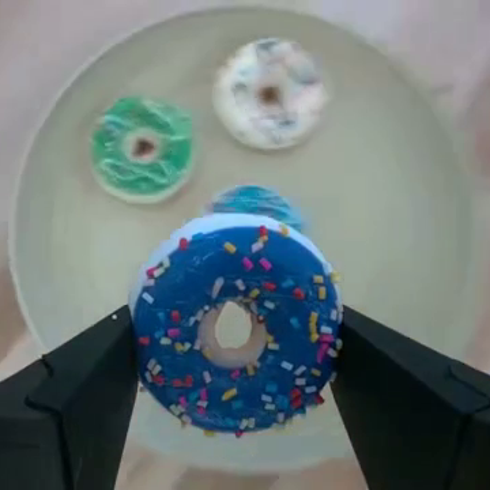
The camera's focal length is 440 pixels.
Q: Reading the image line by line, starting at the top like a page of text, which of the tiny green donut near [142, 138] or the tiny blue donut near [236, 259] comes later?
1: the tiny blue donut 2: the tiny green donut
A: 1
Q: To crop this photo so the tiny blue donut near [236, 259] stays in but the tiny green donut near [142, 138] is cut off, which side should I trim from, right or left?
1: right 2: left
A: 2
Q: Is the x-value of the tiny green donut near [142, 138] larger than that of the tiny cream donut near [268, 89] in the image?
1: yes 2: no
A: 2
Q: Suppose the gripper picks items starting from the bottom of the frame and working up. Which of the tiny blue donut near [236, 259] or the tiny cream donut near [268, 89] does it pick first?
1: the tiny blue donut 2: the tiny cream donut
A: 1
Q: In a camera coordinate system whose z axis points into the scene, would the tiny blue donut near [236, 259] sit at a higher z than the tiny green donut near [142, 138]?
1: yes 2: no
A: 2
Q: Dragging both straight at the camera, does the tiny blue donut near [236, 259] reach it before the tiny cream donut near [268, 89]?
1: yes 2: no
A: 1
